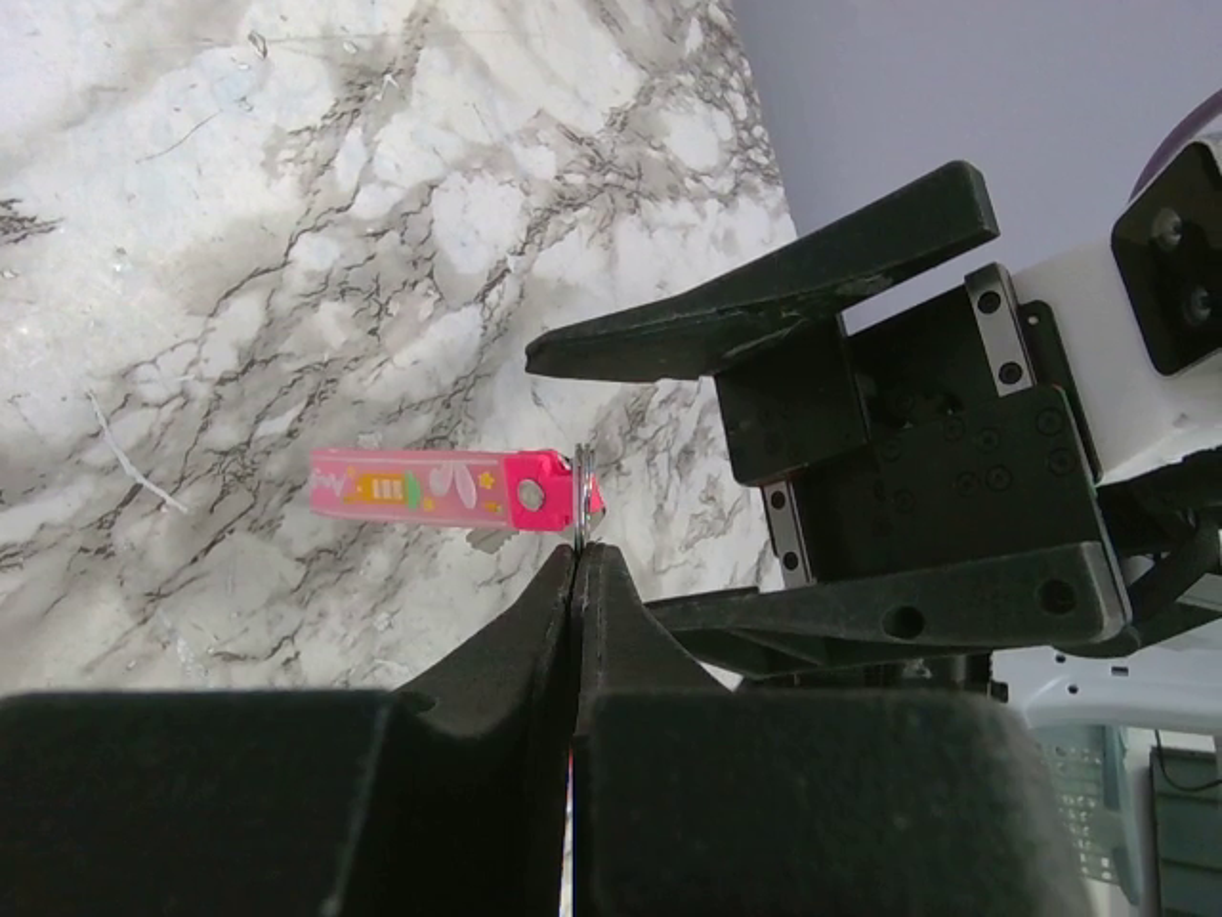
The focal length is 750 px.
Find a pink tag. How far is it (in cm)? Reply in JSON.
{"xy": [426, 488], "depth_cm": 18.6}
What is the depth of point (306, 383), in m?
0.265
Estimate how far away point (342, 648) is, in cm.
26.8
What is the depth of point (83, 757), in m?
0.032
